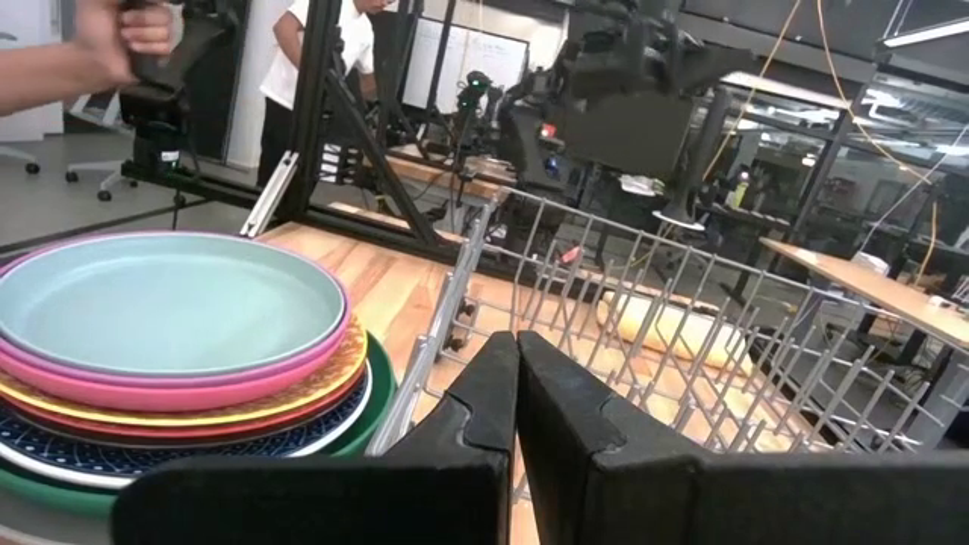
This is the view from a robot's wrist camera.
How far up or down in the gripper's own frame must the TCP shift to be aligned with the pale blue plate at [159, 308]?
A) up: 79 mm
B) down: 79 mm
B) down: 79 mm
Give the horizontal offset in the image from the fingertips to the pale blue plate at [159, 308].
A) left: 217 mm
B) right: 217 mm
A) left: 217 mm
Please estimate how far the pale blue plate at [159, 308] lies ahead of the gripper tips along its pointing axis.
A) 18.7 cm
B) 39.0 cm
A) 18.7 cm
